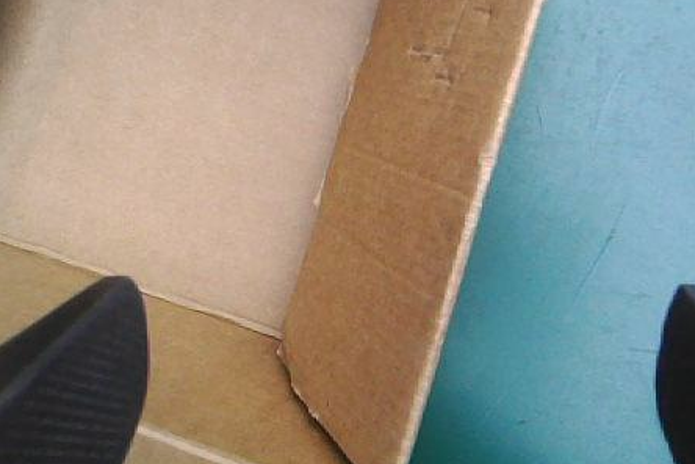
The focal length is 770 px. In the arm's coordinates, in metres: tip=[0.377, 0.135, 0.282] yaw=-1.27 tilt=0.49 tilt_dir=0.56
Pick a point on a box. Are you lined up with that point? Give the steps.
Box: at (260, 11)
Where the gripper would land: (442, 286)
Error right in the image ~ -0.085 m
Error up in the image ~ 0.103 m
Image right, in the arm's axes = (cos(yaw), sin(yaw)) = (cos(-1.27), sin(-1.27)) = (0.296, -0.955)
Image up, in the arm's axes = (-sin(yaw), cos(yaw)) = (0.955, 0.296)
Move = error right * image right + error up * image up = -0.085 * (0.296, -0.955) + 0.103 * (0.955, 0.296) = (0.073, 0.112) m
New position = tip + move = (0.377, 0.135) + (0.073, 0.112) = (0.450, 0.247) m
Distance to move = sqrt(0.073**2 + 0.112**2) = 0.134 m
Lined up (within 0.02 m)? 0.134 >= 0.02, so no
